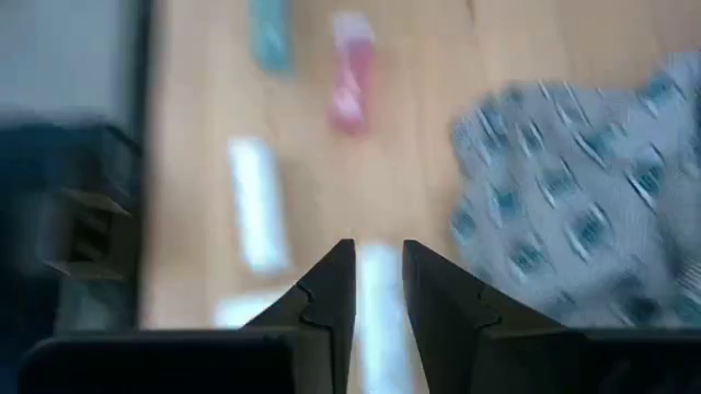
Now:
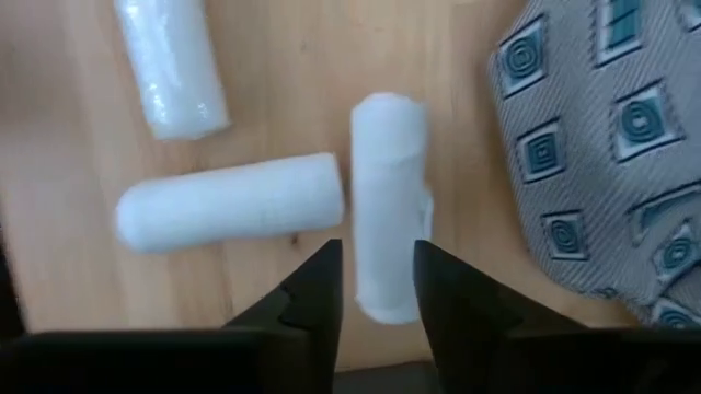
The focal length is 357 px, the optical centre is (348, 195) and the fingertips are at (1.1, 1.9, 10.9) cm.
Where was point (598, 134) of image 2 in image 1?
[503, 270]
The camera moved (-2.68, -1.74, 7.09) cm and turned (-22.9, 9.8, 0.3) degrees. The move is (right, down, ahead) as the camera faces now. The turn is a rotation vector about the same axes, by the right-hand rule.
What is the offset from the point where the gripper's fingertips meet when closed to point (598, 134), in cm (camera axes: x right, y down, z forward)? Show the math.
In image 1: (503, 270)
Lens distortion: small
Without the rotation = (503, 270) rotated by (22.9, -9.8, -0.3) degrees = (434, 124)
Disparity in x = 434 - 598 = -164 px
Pixels from centre = 434 - 348 = 86 px
Depth = (focal length · move right - pixels from centre · move ahead) / disparity = (357 · (-2.68) - 86 · 7.09) / (-164) = (-956.76 - 609.74) / (-164) = -1566.5 / (-164) = 9.6 cm
Right of the camera = (x - centre x) · depth / focal length = (598 - 348) · 9.6 / 357 = 6.7 cm
Down from the camera = (y - centre y) · depth / focal length = (134 - 195) · 9.6 / 357 = -1.6 cm
From the fingertips = (right, down, depth) - fingertips = (6.7, -1.6, 9.6) - (1.1, 1.9, 10.9) = (5.6, -3.5, -1.3) cm
Between the fingers? no
